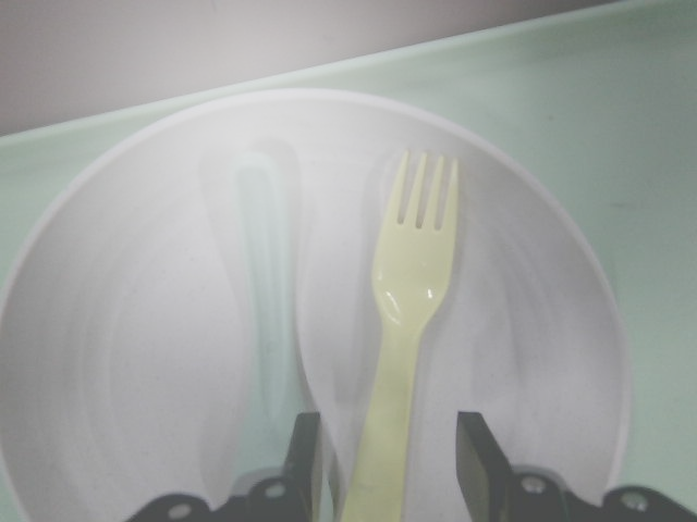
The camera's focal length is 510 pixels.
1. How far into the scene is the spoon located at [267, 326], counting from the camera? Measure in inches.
6.7in
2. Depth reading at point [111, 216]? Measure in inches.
6.0in
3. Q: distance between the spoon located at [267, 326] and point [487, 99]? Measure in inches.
4.1in
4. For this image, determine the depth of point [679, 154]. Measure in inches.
6.6in
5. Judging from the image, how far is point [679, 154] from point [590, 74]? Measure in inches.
1.6in
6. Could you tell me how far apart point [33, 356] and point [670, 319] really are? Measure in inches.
8.4in
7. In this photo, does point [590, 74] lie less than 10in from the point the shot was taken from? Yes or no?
yes
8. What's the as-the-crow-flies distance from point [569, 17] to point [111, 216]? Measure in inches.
6.1in
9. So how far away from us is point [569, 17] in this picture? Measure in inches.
6.3in
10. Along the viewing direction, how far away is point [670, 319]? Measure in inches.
7.0in
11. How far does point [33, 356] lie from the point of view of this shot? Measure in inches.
6.2in
